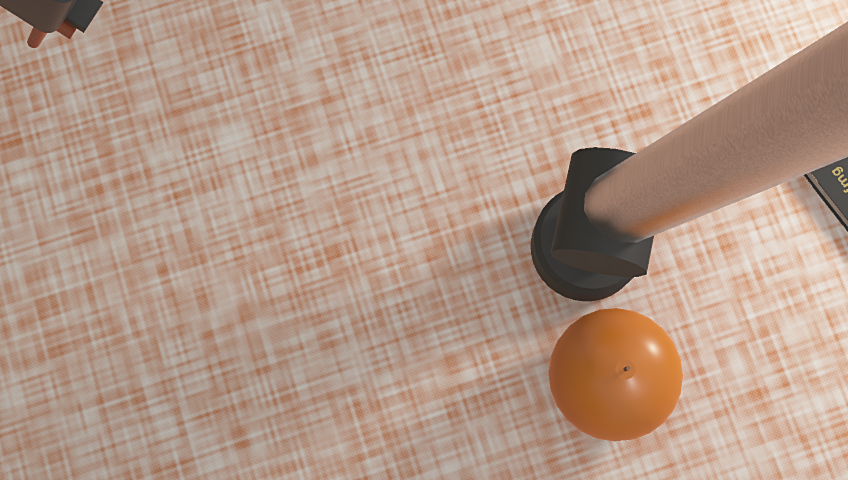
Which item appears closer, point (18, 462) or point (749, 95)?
point (749, 95)

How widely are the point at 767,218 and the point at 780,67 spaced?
0.356m

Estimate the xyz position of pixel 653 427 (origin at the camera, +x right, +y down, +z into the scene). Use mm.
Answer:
(141, 115, 662)

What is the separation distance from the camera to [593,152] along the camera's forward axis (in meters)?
0.619

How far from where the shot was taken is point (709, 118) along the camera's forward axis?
0.456 m

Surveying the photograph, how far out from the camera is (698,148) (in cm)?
46.4

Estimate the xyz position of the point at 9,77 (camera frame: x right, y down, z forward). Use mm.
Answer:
(-296, -116, 770)

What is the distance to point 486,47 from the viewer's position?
0.770 m

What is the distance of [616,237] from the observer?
1.960 feet

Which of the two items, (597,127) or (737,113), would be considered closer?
(737,113)

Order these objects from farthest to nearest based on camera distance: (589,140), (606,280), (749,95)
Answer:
(589,140) > (606,280) > (749,95)

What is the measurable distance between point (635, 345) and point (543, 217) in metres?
0.109

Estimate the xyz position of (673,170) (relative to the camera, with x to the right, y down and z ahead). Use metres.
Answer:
(0.114, -0.032, 0.492)

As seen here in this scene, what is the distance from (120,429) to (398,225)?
0.758 ft

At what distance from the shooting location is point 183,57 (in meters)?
0.771

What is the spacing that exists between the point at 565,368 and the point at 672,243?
138mm

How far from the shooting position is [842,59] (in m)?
0.355

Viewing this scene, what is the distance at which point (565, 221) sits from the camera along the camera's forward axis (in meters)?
0.620

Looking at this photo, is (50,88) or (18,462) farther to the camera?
(50,88)

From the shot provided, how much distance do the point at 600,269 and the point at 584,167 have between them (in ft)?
0.212

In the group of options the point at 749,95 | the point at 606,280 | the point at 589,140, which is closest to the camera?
the point at 749,95

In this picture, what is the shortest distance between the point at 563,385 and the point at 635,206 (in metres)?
0.160

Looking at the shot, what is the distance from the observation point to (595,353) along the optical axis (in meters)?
0.652
